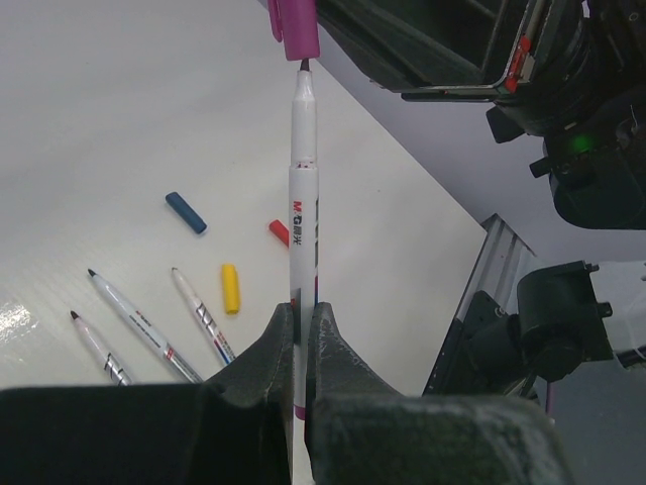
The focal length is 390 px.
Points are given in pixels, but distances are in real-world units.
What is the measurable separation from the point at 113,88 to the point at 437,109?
44.9cm

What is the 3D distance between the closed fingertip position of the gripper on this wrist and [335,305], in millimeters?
237

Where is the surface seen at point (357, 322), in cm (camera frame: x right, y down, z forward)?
(2.9, 7.5, 38.6)

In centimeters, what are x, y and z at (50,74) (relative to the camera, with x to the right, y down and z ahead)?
(-24.6, -15.2, 34.4)

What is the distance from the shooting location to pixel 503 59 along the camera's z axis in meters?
0.144

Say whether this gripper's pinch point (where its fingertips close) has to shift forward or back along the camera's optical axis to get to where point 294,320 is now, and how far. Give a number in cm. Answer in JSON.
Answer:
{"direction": "back", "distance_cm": 2.1}

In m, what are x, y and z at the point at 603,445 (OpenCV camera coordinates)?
(0.352, 0.255, 0.497)

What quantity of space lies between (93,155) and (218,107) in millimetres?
157

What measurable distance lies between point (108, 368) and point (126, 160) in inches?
7.13

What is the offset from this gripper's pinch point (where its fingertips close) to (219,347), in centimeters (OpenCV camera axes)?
(-7.3, 5.0, 14.4)

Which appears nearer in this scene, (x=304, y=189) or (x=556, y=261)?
(x=304, y=189)

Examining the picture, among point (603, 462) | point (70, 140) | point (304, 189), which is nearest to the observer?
point (304, 189)

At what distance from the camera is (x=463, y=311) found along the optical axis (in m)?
0.481

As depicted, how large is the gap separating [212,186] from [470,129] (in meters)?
0.418

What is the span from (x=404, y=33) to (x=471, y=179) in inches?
21.80

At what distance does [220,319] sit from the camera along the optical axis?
31.2cm

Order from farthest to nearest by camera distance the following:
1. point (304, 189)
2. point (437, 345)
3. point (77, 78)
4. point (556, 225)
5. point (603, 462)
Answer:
point (556, 225) → point (603, 462) → point (437, 345) → point (77, 78) → point (304, 189)

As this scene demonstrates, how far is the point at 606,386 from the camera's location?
57.3 cm

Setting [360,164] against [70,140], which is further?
[360,164]

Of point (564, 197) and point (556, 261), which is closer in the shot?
point (564, 197)

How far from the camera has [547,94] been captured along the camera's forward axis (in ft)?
0.663

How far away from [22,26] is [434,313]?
0.497 meters

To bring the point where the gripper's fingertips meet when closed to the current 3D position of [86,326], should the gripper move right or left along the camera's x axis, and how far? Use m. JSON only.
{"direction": "left", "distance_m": 0.151}

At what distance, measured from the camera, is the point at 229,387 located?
0.239 ft

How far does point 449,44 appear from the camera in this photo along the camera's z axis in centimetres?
14.0

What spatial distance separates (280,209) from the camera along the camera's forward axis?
40.9cm

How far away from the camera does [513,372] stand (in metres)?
0.396
